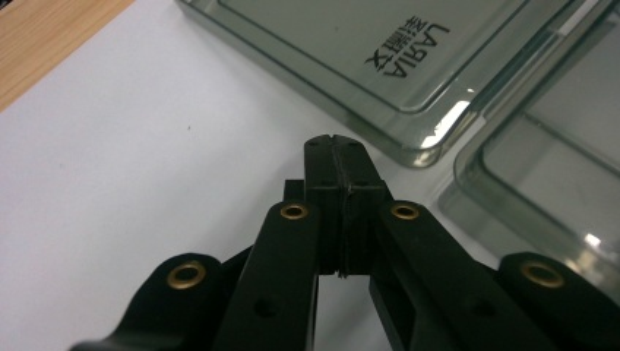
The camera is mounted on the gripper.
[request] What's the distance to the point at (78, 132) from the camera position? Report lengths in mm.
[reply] I'd estimate 132 mm.
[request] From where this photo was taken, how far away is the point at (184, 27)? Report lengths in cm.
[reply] It's roughly 14.5 cm from the lens.
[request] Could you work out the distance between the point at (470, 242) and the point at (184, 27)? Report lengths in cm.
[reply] Straight line: 14.7 cm.
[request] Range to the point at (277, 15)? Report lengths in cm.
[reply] 13.8 cm from the camera.
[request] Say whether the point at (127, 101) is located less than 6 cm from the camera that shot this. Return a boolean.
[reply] false
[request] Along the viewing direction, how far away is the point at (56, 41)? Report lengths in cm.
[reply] The camera is 17.9 cm from the point at (56, 41).
